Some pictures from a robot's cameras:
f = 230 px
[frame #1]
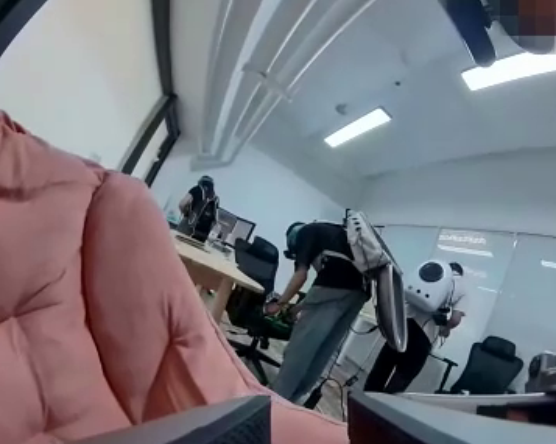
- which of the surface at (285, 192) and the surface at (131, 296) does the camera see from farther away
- The surface at (285, 192)
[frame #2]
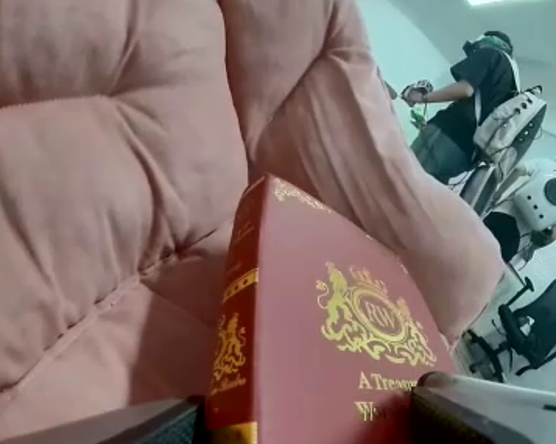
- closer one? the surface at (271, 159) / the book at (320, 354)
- The book at (320, 354)
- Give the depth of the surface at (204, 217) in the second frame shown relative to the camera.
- ~0.21 metres
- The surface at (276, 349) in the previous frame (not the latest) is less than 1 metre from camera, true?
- Nope
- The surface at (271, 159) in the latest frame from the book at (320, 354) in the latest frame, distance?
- ~0.22 metres
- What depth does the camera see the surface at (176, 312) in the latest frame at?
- ~0.16 metres
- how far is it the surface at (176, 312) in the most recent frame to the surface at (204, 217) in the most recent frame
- ~0.08 metres
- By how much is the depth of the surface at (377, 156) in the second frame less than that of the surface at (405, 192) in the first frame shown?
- 3.73 metres
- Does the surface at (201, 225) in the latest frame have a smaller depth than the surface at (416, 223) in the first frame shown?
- Yep
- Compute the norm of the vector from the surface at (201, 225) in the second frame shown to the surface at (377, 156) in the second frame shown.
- ~0.18 metres
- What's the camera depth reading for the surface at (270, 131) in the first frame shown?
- ~4.41 metres
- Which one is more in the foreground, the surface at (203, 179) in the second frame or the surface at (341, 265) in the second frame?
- The surface at (341, 265) in the second frame
